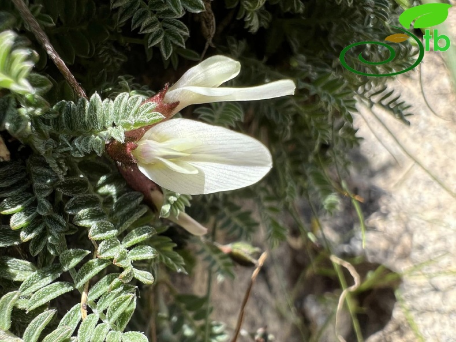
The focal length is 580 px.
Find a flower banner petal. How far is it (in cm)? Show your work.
Position in the image: (210, 159)
Edges: (139, 164), (271, 161)
Span in pixels = sqrt((271 - 139)**2 + (164 - 161)**2) = 132 px
True span ~ 1.7 cm
Distance = focal length * true span / span in pixels = 580 * 1.7 / 132 = 7.5 cm
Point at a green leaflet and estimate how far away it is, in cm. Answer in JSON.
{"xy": [48, 294], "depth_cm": 7.7}
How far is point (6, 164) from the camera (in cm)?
8.0
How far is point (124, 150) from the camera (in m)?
0.079
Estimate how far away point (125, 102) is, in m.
0.077
